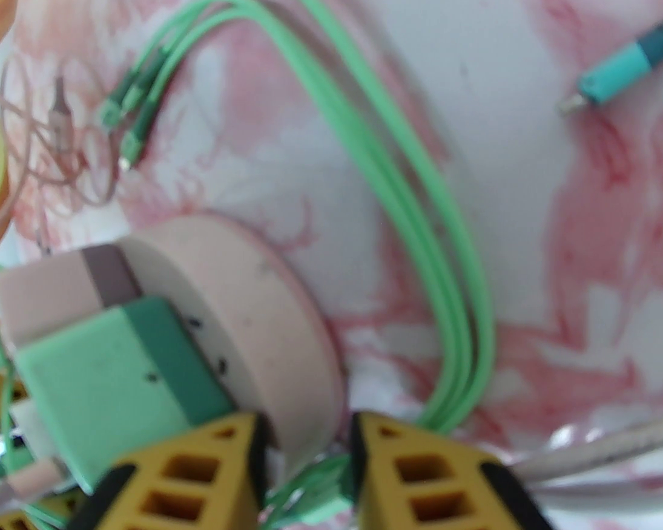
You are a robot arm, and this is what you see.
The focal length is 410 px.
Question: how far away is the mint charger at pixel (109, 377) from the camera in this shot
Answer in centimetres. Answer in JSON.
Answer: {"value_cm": 8.2}

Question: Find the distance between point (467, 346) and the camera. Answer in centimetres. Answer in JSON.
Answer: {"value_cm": 8.5}

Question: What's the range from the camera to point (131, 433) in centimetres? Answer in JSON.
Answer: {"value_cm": 7.9}

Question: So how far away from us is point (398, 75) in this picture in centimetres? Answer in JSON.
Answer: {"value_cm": 7.7}

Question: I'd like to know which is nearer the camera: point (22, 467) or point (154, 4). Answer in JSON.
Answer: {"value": "point (22, 467)"}

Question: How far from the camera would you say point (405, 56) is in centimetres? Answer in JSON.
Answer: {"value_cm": 7.5}

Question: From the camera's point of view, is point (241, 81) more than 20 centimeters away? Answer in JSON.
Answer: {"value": false}

